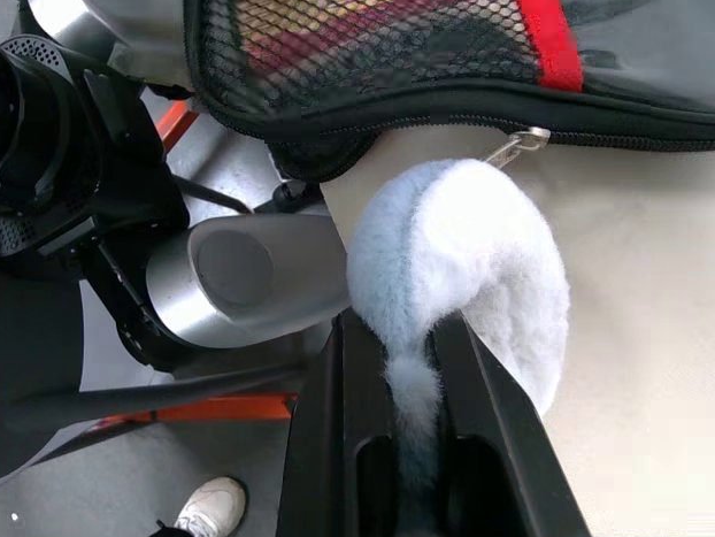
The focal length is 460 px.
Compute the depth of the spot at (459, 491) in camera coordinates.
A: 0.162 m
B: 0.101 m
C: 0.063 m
C
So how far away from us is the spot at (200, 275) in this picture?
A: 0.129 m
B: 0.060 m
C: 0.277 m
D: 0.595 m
C
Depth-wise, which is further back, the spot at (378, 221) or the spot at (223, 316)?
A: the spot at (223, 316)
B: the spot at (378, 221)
A
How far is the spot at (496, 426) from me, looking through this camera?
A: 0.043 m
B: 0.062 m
B
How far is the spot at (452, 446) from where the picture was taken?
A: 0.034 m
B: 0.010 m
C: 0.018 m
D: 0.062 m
D
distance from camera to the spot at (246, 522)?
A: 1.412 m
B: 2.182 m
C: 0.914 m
C
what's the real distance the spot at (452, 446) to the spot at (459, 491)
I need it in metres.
0.007 m.
